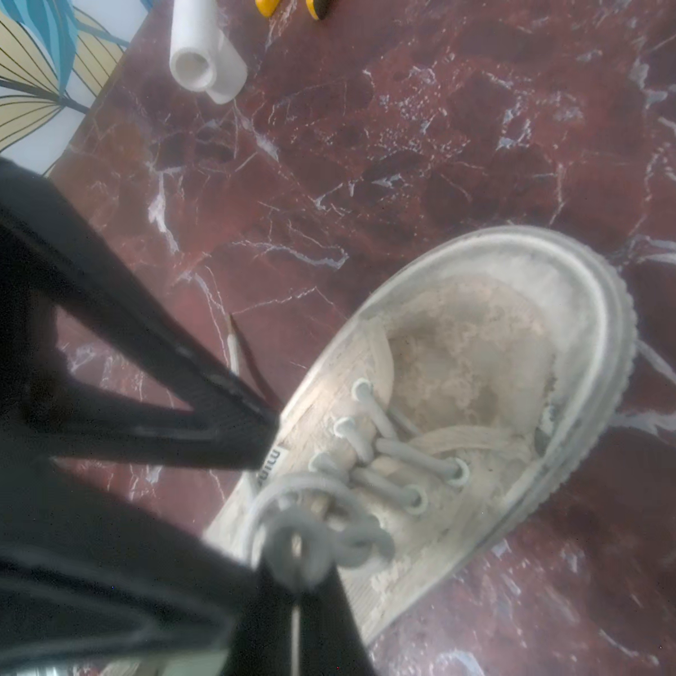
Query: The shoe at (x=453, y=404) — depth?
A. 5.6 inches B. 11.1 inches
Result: A. 5.6 inches
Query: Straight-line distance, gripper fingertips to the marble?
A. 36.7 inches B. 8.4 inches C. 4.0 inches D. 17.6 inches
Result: B. 8.4 inches
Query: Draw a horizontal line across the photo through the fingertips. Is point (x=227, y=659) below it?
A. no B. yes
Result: B. yes
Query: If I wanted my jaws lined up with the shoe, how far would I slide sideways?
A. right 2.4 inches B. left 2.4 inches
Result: A. right 2.4 inches
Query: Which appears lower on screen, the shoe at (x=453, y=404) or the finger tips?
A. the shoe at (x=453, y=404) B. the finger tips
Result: B. the finger tips
